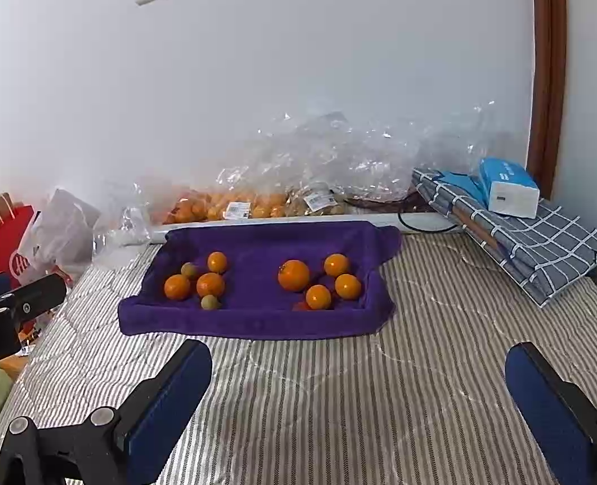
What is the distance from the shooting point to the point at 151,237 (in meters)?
0.632

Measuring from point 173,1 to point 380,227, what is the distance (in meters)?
0.609

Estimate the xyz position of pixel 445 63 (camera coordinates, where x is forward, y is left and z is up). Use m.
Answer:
(0.572, -0.274, 0.354)

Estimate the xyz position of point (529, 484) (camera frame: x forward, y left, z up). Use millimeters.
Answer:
(199, -190, -217)

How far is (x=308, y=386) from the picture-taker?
1.139ft

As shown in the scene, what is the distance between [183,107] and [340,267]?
478 mm

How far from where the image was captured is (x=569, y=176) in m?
0.536

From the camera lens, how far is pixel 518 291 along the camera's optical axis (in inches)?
15.93

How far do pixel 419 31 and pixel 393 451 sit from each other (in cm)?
67.4

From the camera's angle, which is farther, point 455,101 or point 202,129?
point 202,129

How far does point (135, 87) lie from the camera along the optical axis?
0.645 meters

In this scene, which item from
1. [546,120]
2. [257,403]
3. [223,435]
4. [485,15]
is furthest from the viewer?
[546,120]

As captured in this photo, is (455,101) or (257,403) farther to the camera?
(455,101)

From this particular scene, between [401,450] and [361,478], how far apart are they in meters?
0.046

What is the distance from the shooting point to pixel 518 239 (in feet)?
1.347

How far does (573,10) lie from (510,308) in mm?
585

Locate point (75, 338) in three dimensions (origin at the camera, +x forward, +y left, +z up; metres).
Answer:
(0.453, 0.360, -0.147)

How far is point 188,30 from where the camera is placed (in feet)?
1.905

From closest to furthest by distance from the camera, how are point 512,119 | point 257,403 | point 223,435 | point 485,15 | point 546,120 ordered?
point 223,435, point 257,403, point 485,15, point 546,120, point 512,119

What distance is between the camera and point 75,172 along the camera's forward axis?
76.0 centimetres

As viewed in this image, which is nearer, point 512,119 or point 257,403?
point 257,403

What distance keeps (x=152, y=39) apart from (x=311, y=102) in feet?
1.231

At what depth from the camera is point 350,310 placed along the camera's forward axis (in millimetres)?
382
